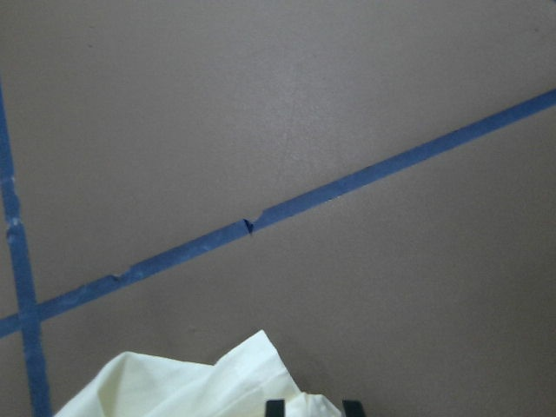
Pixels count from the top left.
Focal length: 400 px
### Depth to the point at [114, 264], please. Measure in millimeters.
Estimated at 222 mm.

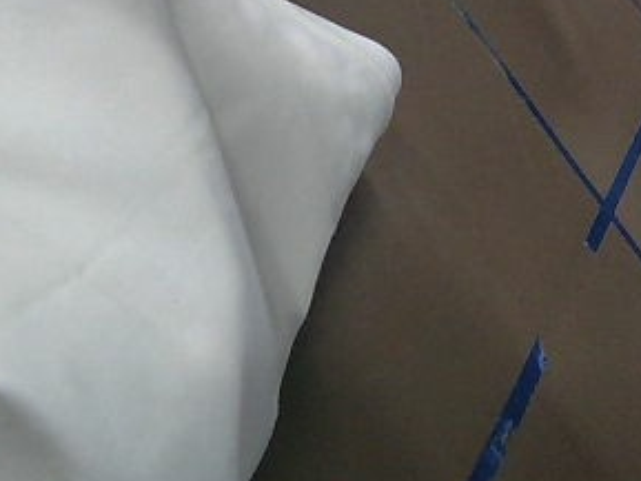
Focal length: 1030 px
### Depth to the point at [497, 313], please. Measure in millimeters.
Estimated at 466 mm.

